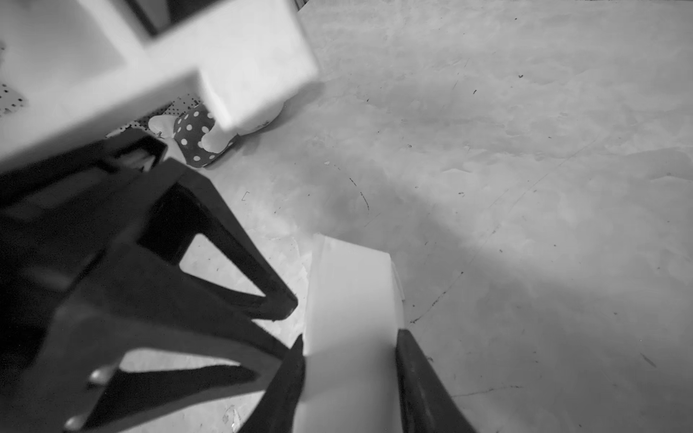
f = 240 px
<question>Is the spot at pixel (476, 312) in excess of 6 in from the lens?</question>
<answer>yes</answer>
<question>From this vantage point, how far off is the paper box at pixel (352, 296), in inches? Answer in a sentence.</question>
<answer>The depth is 3.9 in.</answer>
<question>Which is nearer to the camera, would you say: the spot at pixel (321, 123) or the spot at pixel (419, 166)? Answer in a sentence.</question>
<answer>That would be the spot at pixel (419, 166).</answer>
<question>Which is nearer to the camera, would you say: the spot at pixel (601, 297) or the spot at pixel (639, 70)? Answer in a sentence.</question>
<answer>The nearer one is the spot at pixel (601, 297).</answer>
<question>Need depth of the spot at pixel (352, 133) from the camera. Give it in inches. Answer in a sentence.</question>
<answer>It's roughly 12.1 in from the lens.</answer>
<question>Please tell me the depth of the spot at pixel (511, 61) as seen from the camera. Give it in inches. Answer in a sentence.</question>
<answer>The spot at pixel (511, 61) sits about 11.0 in away.</answer>
